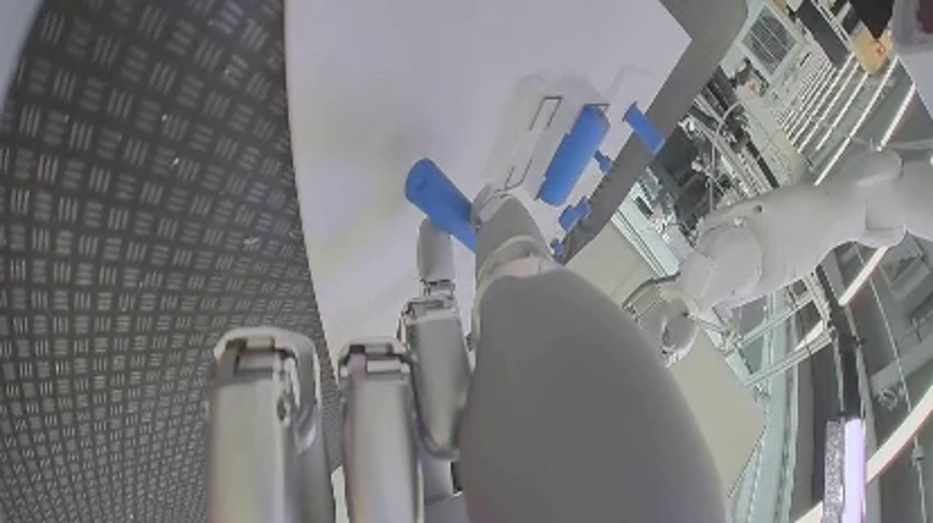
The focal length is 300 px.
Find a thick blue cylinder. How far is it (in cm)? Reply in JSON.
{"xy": [573, 154], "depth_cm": 17.8}
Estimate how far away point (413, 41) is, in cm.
8.3
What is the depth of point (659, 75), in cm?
25.6
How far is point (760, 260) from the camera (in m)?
0.303
